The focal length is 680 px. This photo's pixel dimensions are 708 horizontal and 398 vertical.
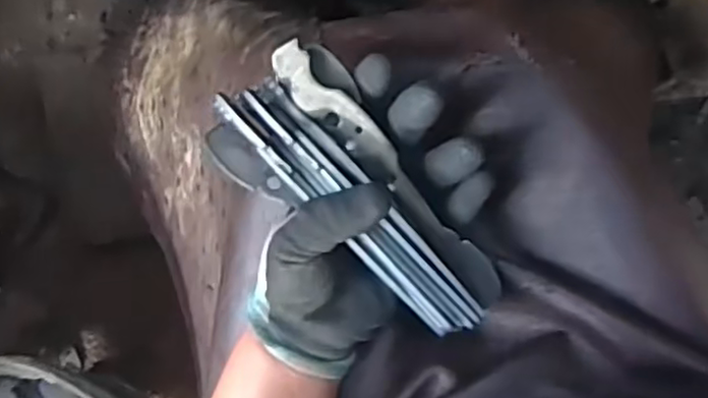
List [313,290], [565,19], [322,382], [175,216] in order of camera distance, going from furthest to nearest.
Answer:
[175,216]
[565,19]
[322,382]
[313,290]

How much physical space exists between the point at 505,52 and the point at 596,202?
102 mm

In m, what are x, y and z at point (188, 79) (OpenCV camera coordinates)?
(-0.128, -0.092, 0.525)

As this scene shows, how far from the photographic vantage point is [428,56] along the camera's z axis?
1.356ft

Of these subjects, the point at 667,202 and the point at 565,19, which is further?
the point at 667,202

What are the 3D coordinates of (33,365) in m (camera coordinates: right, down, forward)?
(-0.264, 0.137, 0.556)

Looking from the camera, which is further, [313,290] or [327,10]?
[327,10]

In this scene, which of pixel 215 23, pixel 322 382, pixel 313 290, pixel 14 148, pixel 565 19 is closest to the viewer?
pixel 313 290

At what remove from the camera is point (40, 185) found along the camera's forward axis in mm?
868

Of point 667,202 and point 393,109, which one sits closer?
point 393,109

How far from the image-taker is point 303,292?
35.6 cm

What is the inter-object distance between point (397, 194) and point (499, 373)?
122mm

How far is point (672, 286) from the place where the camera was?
920 mm

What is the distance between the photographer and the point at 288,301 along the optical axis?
1.191 ft

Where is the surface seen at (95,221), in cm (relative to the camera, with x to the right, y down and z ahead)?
(-33.8, 2.9, 88.6)

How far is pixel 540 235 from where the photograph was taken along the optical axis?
0.41 meters

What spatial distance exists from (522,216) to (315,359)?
0.15 m

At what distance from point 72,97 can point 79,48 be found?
0.199 feet

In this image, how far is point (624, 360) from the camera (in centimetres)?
39.3

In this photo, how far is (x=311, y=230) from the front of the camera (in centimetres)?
34.4

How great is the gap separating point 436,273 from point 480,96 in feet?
0.37

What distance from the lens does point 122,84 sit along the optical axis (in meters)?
0.70

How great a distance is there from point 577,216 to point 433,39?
0.444 ft
